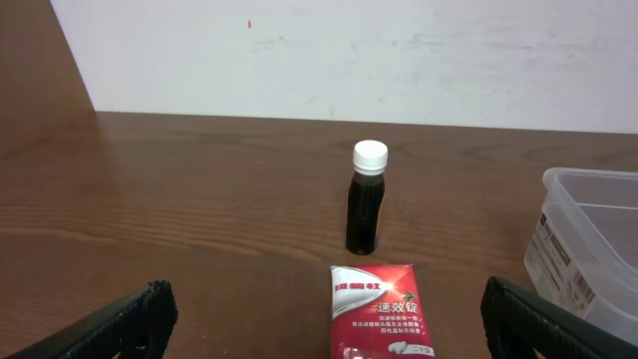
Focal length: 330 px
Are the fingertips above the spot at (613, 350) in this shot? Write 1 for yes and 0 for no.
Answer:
1.
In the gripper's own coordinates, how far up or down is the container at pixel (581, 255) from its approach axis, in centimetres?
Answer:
Down by 8 centimetres.
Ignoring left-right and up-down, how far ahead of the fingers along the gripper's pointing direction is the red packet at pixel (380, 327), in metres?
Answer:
0.09 metres.
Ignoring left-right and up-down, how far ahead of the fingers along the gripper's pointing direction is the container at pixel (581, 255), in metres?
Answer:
0.11 metres.
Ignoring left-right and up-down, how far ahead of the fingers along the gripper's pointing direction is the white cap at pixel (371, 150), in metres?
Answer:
0.19 metres.
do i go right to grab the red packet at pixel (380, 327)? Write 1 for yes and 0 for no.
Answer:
1
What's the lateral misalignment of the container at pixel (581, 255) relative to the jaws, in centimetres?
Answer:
Right by 19 centimetres.
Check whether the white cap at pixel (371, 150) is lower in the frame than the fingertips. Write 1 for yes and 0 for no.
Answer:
0.
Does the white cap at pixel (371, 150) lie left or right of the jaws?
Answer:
Right.
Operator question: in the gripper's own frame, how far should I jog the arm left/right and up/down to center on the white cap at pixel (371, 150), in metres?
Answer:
Right by 0.04 metres and down by 0.03 metres.
